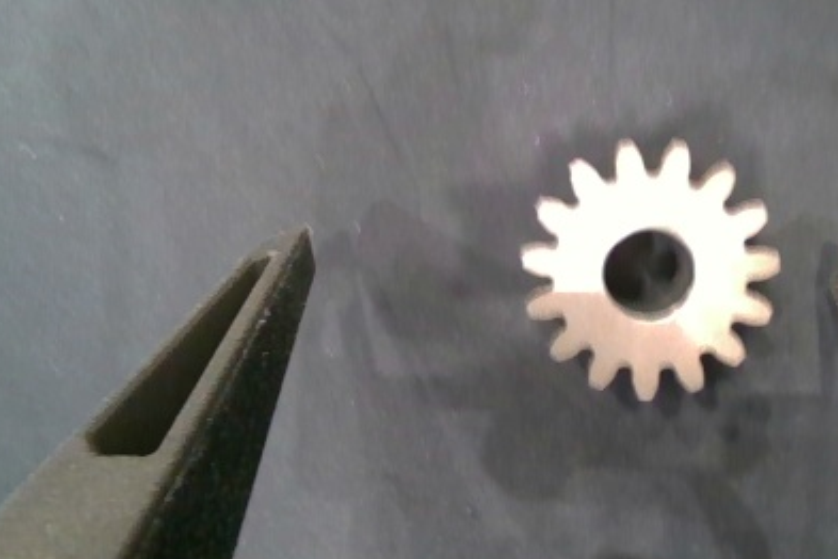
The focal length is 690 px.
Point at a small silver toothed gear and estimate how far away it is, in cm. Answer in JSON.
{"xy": [655, 336], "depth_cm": 11.8}
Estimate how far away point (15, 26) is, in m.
0.145
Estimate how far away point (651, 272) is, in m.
0.127
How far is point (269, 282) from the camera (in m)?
0.105
